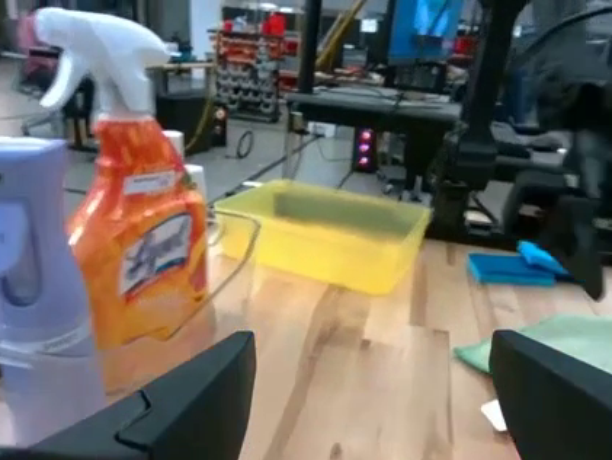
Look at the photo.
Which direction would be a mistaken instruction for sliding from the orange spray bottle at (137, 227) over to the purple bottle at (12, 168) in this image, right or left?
right
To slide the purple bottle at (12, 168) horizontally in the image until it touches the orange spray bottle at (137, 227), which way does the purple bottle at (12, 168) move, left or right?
right
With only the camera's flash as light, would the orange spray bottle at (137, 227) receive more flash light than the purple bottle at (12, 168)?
no
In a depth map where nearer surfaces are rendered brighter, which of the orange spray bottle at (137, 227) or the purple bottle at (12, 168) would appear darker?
the orange spray bottle
